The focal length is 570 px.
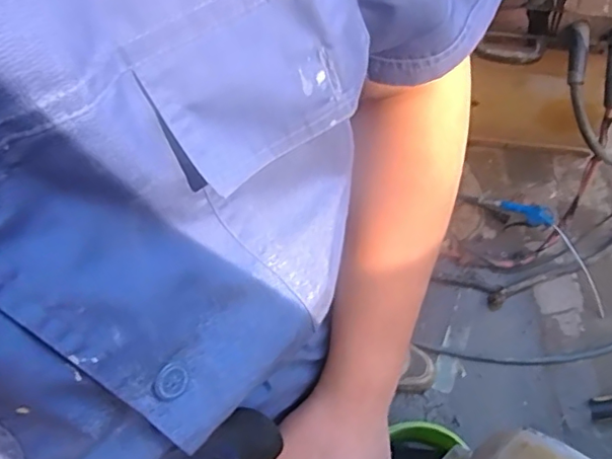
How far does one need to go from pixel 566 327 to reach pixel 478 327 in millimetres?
214

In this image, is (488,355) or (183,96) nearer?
(183,96)

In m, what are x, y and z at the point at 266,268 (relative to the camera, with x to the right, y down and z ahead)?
(-0.017, 0.019, 0.278)

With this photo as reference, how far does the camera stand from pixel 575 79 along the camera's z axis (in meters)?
1.05

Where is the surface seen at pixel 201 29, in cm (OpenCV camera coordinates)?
(-3.5, -6.9, 21.0)

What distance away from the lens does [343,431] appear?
38.8cm

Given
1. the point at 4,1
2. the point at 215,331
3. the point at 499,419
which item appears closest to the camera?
the point at 4,1

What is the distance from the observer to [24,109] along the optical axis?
7.02 inches

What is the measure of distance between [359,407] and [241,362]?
0.15 meters

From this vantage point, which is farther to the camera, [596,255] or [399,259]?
[596,255]

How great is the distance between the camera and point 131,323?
232mm

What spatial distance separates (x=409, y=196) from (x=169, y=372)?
20.2cm

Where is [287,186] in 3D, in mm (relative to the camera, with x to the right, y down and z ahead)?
(-8, -21, 292)

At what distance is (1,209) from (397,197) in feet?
0.81

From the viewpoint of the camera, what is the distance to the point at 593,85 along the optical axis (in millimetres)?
1137

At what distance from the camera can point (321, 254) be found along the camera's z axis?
295 mm

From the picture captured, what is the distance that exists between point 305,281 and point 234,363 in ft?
0.17

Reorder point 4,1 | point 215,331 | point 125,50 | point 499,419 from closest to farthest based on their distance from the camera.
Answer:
1. point 4,1
2. point 125,50
3. point 215,331
4. point 499,419

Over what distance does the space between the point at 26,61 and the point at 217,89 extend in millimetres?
64

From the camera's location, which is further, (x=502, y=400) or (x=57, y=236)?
(x=502, y=400)

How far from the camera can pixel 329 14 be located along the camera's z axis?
0.731 feet

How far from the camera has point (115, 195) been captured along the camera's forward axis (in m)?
0.22

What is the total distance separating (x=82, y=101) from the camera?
0.617ft
